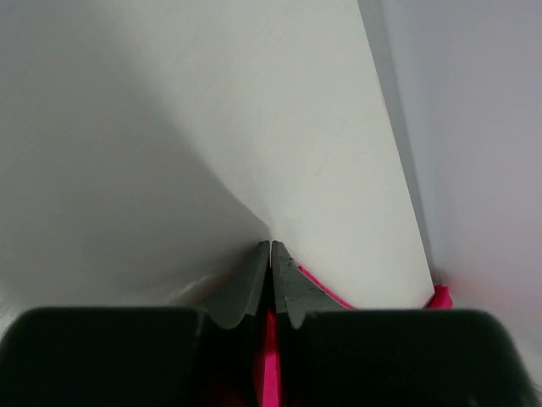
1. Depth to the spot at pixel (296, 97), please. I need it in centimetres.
It's about 13.4 cm away.
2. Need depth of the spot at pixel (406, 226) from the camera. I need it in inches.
The depth is 11.0 in.
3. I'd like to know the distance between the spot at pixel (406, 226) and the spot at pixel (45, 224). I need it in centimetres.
The distance is about 25.7 cm.
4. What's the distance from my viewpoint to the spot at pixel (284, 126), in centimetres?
It's about 13.5 cm away.
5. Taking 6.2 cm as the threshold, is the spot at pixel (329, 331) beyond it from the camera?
No
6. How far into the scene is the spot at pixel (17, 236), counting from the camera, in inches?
Approximately 3.3 in.
